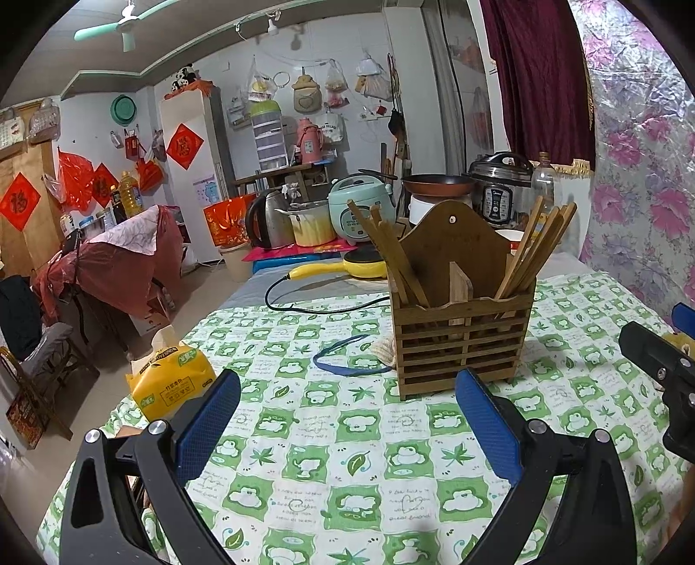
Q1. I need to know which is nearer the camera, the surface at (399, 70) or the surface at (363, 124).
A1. surface at (399, 70)

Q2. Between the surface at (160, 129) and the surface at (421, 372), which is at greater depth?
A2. surface at (160, 129)

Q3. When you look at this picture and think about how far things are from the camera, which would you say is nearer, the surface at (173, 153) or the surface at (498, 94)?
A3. surface at (498, 94)

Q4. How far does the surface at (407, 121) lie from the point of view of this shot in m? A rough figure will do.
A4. 1.8

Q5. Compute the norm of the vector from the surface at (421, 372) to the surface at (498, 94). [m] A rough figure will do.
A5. 1.3

